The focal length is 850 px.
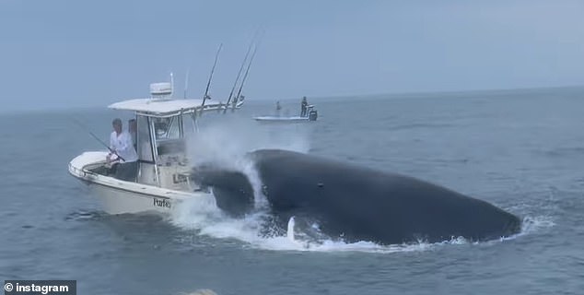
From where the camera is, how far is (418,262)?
17969 mm

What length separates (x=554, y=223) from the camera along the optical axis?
21922 millimetres

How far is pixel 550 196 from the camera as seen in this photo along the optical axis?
27234mm

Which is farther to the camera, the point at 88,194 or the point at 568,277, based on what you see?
the point at 88,194

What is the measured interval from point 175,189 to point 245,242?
5375mm

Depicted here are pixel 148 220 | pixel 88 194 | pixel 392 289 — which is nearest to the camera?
pixel 392 289

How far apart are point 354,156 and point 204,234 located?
31.1 meters

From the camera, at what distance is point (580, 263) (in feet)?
60.1

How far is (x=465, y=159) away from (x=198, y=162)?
928 inches

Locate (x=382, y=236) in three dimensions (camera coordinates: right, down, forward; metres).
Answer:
(2.03, 1.98, 18.95)

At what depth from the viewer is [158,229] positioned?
77.5ft

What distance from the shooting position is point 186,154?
2678 cm

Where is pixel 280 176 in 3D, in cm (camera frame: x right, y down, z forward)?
(-28, 72, 2097)

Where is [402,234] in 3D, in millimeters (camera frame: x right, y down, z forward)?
(2467, 1935, 18875)

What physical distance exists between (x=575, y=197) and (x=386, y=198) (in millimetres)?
9973

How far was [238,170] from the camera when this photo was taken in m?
22.2

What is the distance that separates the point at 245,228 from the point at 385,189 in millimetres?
3921

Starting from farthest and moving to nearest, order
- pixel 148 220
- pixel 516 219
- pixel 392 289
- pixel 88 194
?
pixel 88 194
pixel 148 220
pixel 516 219
pixel 392 289

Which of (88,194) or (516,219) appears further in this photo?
(88,194)

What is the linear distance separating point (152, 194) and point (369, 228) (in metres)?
7.99

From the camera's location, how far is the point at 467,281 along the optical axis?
16984 mm

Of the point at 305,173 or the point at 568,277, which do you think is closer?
the point at 568,277

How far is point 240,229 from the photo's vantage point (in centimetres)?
2178
